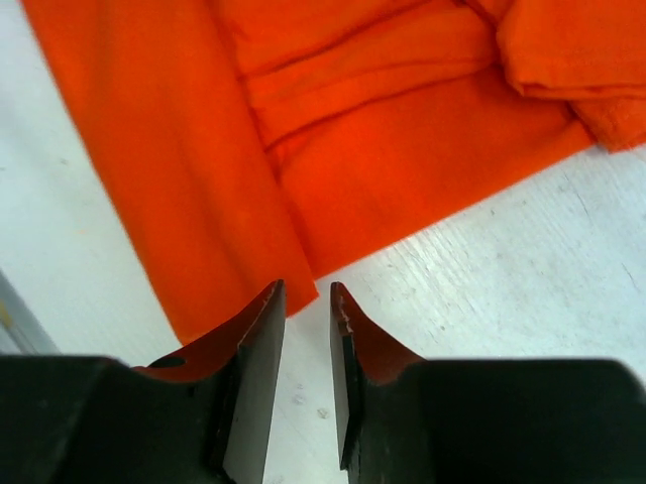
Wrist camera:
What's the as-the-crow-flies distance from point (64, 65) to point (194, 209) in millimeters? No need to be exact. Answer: 95 mm.
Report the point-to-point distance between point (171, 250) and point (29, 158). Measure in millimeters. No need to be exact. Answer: 109 mm.
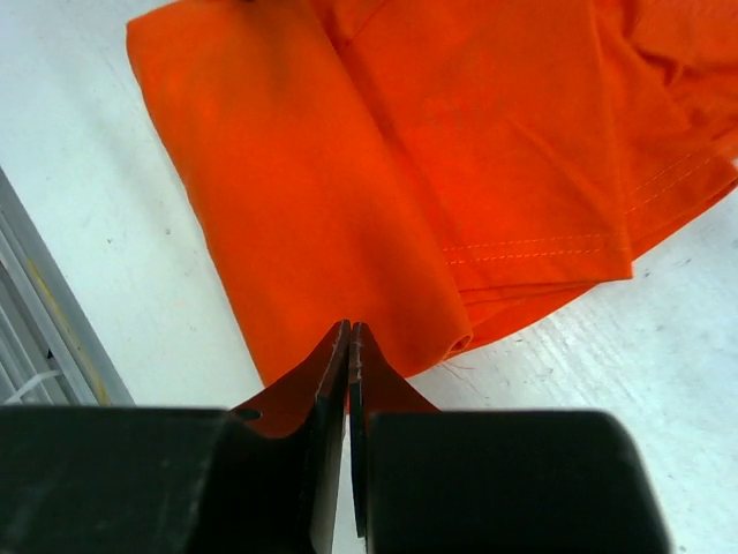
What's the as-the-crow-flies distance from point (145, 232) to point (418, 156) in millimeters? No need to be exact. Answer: 156 mm.
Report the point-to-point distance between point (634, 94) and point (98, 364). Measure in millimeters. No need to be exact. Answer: 312 mm.
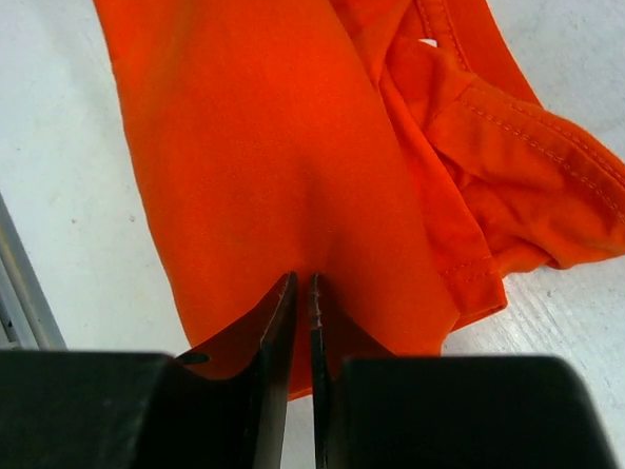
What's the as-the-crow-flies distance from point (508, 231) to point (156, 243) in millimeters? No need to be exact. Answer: 141 mm.
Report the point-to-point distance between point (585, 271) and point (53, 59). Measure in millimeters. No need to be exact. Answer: 295 mm.
